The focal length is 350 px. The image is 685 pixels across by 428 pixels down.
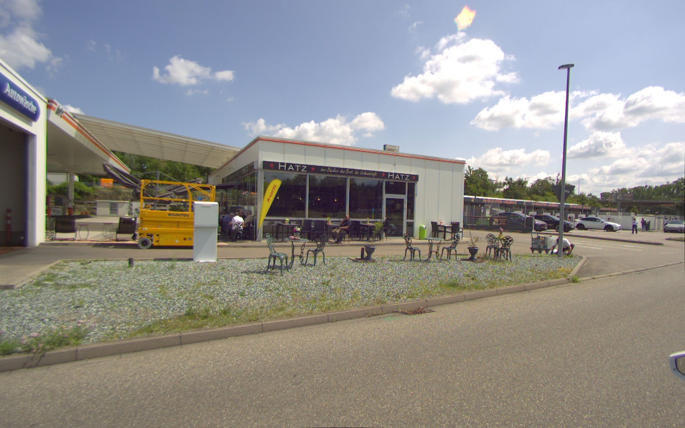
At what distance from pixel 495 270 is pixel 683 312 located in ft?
12.8

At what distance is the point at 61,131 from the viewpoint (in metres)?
17.9

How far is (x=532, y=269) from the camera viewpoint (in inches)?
385

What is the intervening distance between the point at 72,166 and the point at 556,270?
41.4 m

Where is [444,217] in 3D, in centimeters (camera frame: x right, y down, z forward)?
(571, 7, 2020)

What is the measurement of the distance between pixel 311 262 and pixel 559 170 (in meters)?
10.8

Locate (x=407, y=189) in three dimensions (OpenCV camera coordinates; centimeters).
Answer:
(341, -141, 1915)

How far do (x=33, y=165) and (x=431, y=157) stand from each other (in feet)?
55.3

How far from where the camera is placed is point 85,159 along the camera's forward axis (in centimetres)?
2946

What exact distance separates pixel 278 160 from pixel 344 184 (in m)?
3.39

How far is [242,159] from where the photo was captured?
18.1m

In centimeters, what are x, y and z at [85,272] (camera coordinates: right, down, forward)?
(-494, 103, 666)

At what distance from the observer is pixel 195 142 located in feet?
70.4

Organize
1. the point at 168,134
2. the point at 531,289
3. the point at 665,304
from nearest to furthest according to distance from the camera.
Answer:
the point at 665,304 → the point at 531,289 → the point at 168,134

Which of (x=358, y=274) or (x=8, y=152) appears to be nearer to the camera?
(x=358, y=274)

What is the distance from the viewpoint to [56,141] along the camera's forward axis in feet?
68.0

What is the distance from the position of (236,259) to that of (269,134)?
7.73 metres

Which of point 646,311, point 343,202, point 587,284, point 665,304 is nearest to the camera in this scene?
point 646,311

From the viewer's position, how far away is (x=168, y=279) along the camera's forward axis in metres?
6.66

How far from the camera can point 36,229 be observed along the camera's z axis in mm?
10748

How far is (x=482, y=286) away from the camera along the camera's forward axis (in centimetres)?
741

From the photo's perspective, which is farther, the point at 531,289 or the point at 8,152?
the point at 8,152

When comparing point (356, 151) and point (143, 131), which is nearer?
point (356, 151)
